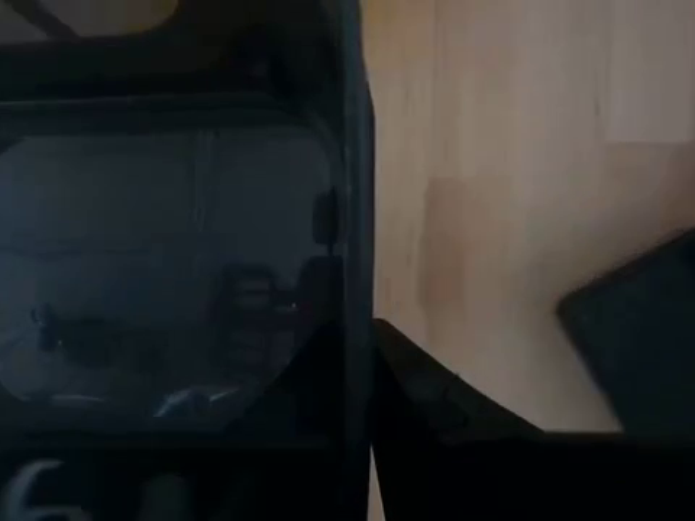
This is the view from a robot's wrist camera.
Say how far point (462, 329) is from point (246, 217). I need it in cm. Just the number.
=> 14.0
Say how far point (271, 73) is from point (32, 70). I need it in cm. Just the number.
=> 9.2
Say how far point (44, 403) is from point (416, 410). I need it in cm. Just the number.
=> 20.0
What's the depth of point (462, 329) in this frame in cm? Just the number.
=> 26.4
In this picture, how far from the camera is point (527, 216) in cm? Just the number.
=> 26.0
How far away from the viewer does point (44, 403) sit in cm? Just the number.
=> 19.9
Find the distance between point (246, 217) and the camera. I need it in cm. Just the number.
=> 18.9
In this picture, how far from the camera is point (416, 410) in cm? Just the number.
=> 6.8
